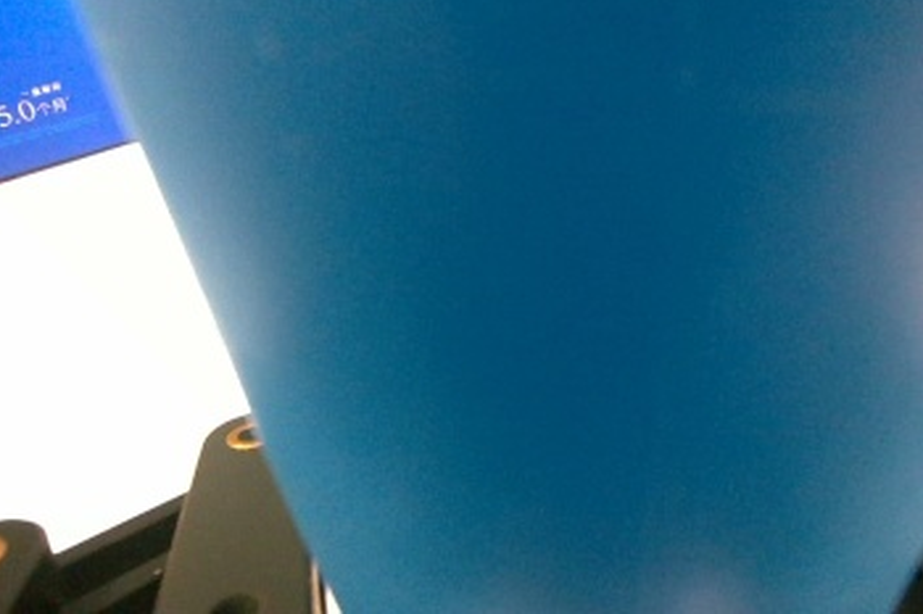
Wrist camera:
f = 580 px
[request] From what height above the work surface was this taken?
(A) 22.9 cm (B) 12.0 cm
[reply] (B)
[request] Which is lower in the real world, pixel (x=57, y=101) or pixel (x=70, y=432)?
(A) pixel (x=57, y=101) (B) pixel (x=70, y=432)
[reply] (B)
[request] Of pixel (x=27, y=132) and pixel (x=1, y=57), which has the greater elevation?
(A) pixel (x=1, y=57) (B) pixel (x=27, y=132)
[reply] (A)
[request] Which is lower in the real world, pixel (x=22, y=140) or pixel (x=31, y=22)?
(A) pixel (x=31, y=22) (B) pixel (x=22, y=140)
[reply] (B)
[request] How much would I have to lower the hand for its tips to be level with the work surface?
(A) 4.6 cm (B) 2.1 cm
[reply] (A)
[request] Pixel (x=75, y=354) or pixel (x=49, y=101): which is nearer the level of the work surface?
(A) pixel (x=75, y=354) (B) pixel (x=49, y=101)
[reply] (A)
